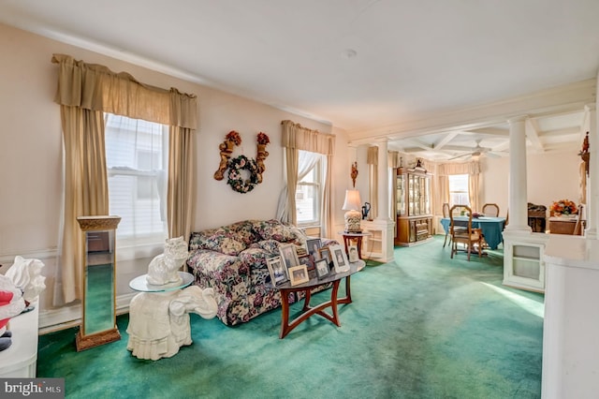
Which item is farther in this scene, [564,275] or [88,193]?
[88,193]

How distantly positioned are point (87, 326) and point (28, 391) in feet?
3.67

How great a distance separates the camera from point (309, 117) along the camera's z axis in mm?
4727

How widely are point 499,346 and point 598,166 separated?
2361 mm

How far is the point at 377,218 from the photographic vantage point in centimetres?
518

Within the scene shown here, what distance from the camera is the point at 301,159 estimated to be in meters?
4.72

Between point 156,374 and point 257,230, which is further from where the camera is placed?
point 257,230

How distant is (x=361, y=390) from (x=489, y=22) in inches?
114

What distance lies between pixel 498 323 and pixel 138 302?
3.26 meters

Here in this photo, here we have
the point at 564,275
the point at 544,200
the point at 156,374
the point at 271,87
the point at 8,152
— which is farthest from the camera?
the point at 544,200

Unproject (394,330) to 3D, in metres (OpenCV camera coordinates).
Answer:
(0.87, 1.20, 2.46)

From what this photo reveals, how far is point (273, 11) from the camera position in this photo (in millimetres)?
2051

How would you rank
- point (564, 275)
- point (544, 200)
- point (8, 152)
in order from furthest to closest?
1. point (544, 200)
2. point (8, 152)
3. point (564, 275)

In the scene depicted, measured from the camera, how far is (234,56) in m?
2.74

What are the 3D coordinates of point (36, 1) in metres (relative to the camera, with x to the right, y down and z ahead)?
(-1.92, -1.45, 1.97)

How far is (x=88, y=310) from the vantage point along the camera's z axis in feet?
7.14

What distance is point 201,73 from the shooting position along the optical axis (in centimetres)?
311

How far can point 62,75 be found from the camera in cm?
233

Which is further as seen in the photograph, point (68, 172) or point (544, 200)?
point (544, 200)

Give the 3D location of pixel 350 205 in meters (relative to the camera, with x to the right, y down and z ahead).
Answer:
(0.91, 0.11, 4.77)

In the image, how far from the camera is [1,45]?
2.18 m

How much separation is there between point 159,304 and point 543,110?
16.2 ft

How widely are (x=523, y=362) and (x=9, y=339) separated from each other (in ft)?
10.2
